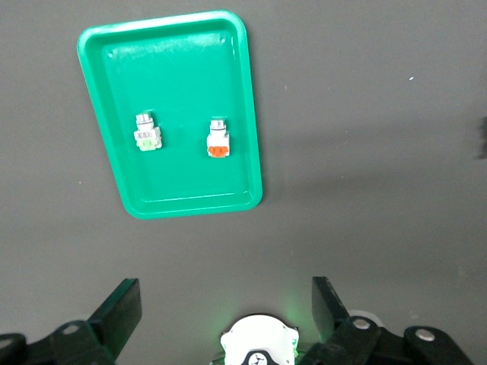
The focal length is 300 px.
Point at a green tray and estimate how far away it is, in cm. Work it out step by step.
Pixel: (179, 68)
Opposite edges: (159, 19), (184, 215)
Apparent size = sqrt((184 - 159)^2 + (215 - 19)^2) = 198 px
True size ≈ 33.2 cm
Distance = focal length * true size / apparent size = 300 * 33.2 / 198 = 50.3 cm
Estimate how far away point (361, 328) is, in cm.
10.1
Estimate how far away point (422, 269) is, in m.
0.637
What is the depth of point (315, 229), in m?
0.602
